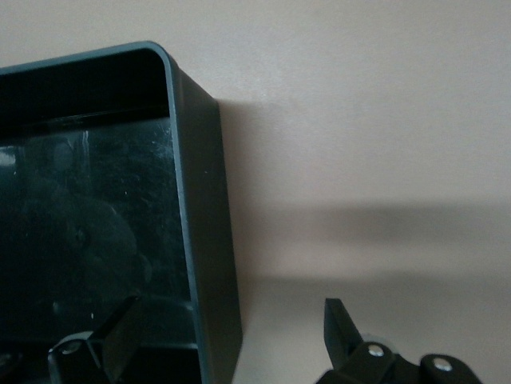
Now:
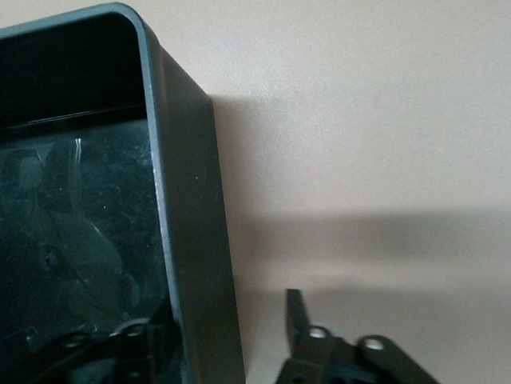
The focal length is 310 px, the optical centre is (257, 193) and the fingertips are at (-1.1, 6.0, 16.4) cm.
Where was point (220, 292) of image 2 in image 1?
[225, 276]
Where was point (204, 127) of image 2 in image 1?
[212, 129]
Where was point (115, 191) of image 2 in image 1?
[135, 179]
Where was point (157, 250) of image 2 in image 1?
[170, 230]
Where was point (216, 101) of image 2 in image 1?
[222, 104]
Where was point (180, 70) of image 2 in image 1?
[194, 85]
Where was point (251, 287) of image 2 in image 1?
[250, 266]
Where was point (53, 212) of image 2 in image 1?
[81, 196]
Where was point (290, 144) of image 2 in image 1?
[284, 143]
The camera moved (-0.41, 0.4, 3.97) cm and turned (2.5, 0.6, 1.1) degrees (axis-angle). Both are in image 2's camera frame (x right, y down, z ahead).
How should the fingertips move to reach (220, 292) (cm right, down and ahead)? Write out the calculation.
Match in image 1: (225, 276)
Lens distortion: small
Without the rotation = (225, 276) rotated by (-2.5, -0.6, -1.1) degrees = (223, 291)
Shift in x = 223 − 220 = 3 px, too small to triangulate
Depth by eye ≈ 18.8 cm
Right of the camera = (x − centre x) × depth ÷ focal length = (220 − 257) × 18.8 ÷ 310 = -2.2 cm
Down from the camera = (y − centre y) × depth ÷ focal length = (292 − 193) × 18.8 ÷ 310 = 6.0 cm
Offset = (right, down, depth) − fingertips = (-2.2, 6.0, 18.8) − (-1.1, 6.0, 16.4) = (-1.1, 0.0, 2.4) cm
Would closing now pinch that exact spot? no
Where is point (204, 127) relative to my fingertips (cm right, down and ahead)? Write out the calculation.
Match in image 1: (212, 129)
Lens distortion: small
Without the rotation = (212, 129) rotated by (-2.5, -0.6, -1.1) degrees = (208, 144)
Shift in y = 144 − 127 = 17 px
Pixels from centre = 144 − 193 = -49 px
Depth = (focal length × move down − pixels from centre × move ahead) ÷ shift = (310 × 0.4 − (-49) × 3.97) ÷ 17 = (124 − (-194.53)) ÷ 17 = 318.53 ÷ 17 = 18.7 cm
Right of the camera = (x − centre x) × depth ÷ focal length = (204 − 257) × 18.7 ÷ 310 = -3.2 cm
Down from the camera = (y − centre y) × depth ÷ focal length = (127 − 193) × 18.7 ÷ 310 = -4.0 cm
Offset = (right, down, depth) − fingertips = (-3.2, -4.0, 18.7) − (-1.1, 6.0, 16.4) = (-2.1, -10.0, 2.3) cm
Would closing now pinch that exact spot? no
